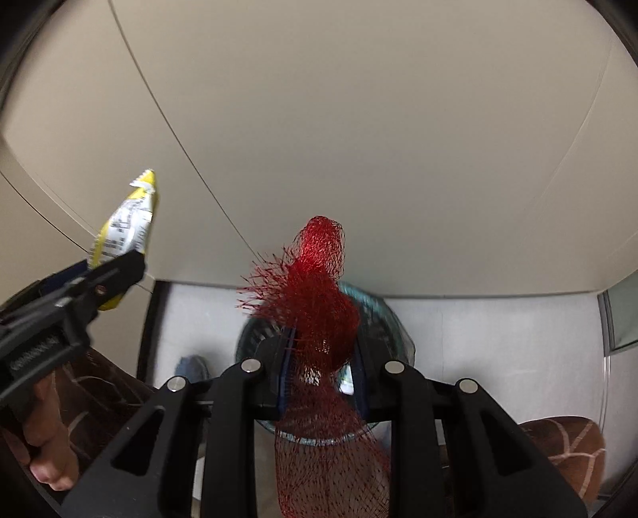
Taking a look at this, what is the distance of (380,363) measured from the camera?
8.1cm

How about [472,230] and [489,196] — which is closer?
[489,196]

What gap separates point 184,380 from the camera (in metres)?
0.063

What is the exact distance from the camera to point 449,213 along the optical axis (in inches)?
10.08

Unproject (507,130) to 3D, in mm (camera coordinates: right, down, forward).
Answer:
(150, -107, 140)

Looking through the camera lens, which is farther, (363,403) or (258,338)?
(258,338)

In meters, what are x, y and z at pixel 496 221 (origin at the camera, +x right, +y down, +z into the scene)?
(0.215, -0.048, 0.253)

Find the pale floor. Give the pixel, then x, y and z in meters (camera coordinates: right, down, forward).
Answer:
(499,339), at (0.496, 0.227, 0.548)

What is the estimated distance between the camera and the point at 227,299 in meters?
0.696

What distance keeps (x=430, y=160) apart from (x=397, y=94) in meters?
0.073

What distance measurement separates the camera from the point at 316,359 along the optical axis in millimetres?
101

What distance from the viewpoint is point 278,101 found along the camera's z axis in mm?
156

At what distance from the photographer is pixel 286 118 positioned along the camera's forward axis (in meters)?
0.172

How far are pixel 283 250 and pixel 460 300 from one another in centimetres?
51.9

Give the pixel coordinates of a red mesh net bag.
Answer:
[319, 295]

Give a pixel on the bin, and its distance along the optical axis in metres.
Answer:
(383, 319), 0.388 metres

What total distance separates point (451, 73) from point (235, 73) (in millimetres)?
152

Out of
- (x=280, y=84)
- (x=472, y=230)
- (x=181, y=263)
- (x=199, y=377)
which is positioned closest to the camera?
(x=280, y=84)

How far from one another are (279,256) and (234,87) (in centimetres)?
29.4

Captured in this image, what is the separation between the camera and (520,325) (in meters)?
0.547
